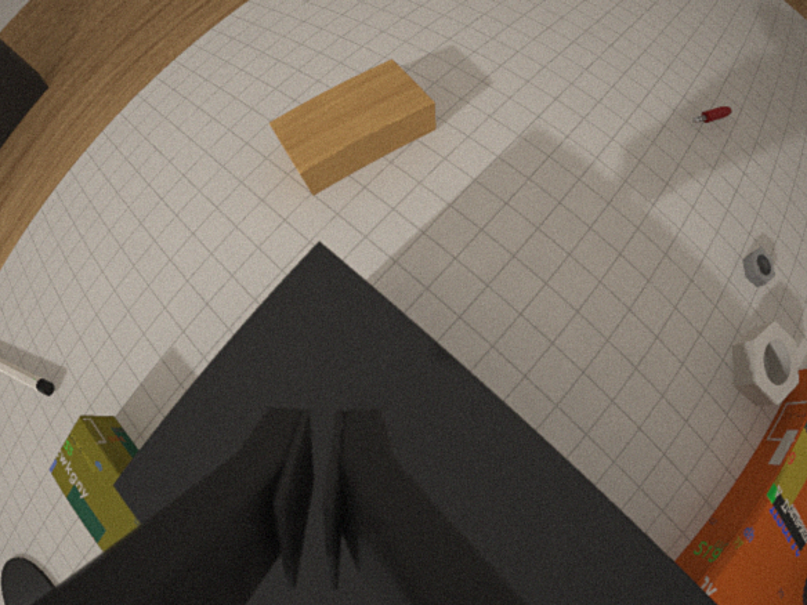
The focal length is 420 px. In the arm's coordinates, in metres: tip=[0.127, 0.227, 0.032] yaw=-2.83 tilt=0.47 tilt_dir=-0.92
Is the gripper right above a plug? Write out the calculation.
Plug: pixel (713, 115)
Going straight down, the gripper lands at: (346, 440)
Gap right in the image ≈ 0.231 m
Gap up in the image ≈ 0.186 m
Image right, in the arm's axes = (cos(yaw), sin(yaw)) = (cos(-2.83), sin(-2.83)) = (-0.952, -0.307)
Image up, in the arm's axes = (-sin(yaw), cos(yaw)) = (0.307, -0.952)
Move = gap right × image right + gap up × image up = 0.231 × (-0.952, -0.307) + 0.186 × (0.307, -0.952) = (-0.163, -0.248) m
Target = tip + move = (0.127, 0.227) + (-0.163, -0.248) = (-0.036, -0.021) m
Length of the move = √((-0.163)² + (-0.248)²) = 0.297 m
Lined up (within 0.02 m)? 0.297 ≥ 0.02, so no
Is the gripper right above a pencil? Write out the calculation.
Pencil: pixel (18, 373)
Going straight down, the gripper lands at: (346, 440)
Gap right in the image ≈ -0.260 m
Gap up in the image ≈ 0.023 m
Image right, in the arm's axes = (cos(yaw), sin(yaw)) = (cos(-2.83), sin(-2.83)) = (-0.952, -0.307)
Image up, in the arm's axes = (-sin(yaw), cos(yaw)) = (0.307, -0.952)
Move = gap right × image right + gap up × image up = -0.260 × (-0.952, -0.307) + 0.023 × (0.307, -0.952) = (0.255, 0.058) m
Target = tip + move = (0.127, 0.227) + (0.255, 0.058) = (0.382, 0.285) m
Length of the move = √(0.255² + 0.058²) = 0.262 m
Lined up (within 0.02 m)? 0.262 ≥ 0.02, so no
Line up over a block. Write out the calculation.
Block: pixel (354, 125)
Going straight down, the gripper lands at: (346, 440)
Gap right in the image ≈ -0.007 m
Gap up in the image ≈ 0.151 m
Image right, in the arm's axes = (cos(yaw), sin(yaw)) = (cos(-2.83), sin(-2.83)) = (-0.952, -0.307)
Image up, in the arm's axes = (-sin(yaw), cos(yaw)) = (0.307, -0.952)
Move = gap right × image right + gap up × image up = -0.007 × (-0.952, -0.307) + 0.151 × (0.307, -0.952) = (0.053, -0.142) m
Target = tip + move = (0.127, 0.227) + (0.053, -0.142) = (0.180, 0.085) m
Length of the move = √(0.053² + (-0.142)²) = 0.152 m
Lined up already (within 0.02 m)? 0.152 ≥ 0.02, so no
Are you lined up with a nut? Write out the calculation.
Nut: pixel (777, 362)
Going straight down, the gripper lands at: (346, 440)
Gap right in the image ≈ 0.229 m
Gap up in the image ≈ 0.022 m
Image right, in the arm's axes = (cos(yaw), sin(yaw)) = (cos(-2.83), sin(-2.83)) = (-0.952, -0.307)
Image up, in the arm's axes = (-sin(yaw), cos(yaw)) = (0.307, -0.952)
Move = gap right × image right + gap up × image up = 0.229 × (-0.952, -0.307) + 0.022 × (0.307, -0.952) = (-0.211, -0.091) m
Target = tip + move = (0.127, 0.227) + (-0.211, -0.091) = (-0.084, 0.136) m
Length of the move = √((-0.211)² + (-0.091)²) = 0.230 m
Lined up (within 0.02 m)? 0.230 ≥ 0.02, so no
